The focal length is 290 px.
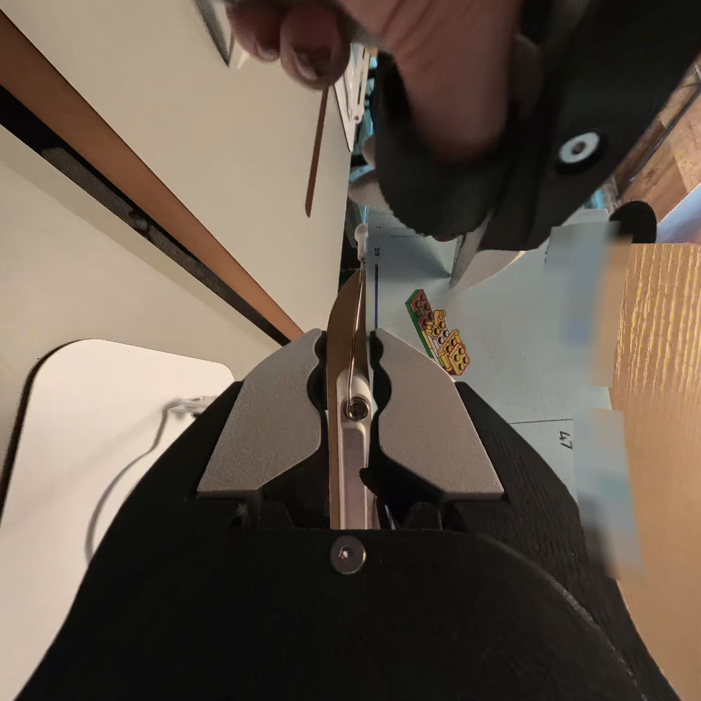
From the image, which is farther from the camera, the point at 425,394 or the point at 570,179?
the point at 425,394

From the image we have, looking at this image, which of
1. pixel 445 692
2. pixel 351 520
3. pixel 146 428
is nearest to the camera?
pixel 445 692

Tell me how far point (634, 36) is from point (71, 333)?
0.237 metres

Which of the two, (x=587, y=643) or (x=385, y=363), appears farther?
(x=385, y=363)

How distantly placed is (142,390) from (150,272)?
3.39 inches

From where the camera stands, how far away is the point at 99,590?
0.048 metres

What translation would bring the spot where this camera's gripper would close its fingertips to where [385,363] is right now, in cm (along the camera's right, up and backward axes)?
(1.1, -1.4, 4.3)

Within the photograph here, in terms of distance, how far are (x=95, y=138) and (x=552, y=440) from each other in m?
0.270

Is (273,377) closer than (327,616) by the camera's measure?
No

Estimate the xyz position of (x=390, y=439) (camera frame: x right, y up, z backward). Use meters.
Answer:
(0.010, -0.022, -0.074)

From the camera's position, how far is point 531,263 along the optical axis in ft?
0.478

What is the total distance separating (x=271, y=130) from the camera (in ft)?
0.974

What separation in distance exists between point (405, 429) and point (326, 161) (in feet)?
1.718

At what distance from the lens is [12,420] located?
14.3 cm

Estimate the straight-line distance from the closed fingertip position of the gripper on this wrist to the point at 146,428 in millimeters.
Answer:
173

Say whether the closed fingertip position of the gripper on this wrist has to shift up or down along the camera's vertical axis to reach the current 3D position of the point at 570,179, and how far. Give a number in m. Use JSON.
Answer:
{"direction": "up", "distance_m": 0.024}

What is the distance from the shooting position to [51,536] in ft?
0.512

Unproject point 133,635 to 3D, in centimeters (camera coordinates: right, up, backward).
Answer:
(-3.0, -3.9, -4.1)

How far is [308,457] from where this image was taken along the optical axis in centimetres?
6.9

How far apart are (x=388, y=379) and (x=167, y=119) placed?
0.673 feet

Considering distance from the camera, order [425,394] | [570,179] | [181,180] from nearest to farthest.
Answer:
1. [570,179]
2. [425,394]
3. [181,180]

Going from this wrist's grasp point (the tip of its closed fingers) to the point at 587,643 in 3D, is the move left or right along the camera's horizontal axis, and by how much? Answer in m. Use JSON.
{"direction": "right", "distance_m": 0.032}

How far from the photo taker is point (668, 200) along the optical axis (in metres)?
3.049

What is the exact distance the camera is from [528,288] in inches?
5.72

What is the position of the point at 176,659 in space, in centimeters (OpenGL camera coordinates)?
(-2.3, -4.1, -3.9)

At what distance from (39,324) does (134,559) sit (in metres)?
0.169

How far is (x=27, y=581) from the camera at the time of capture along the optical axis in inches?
5.78
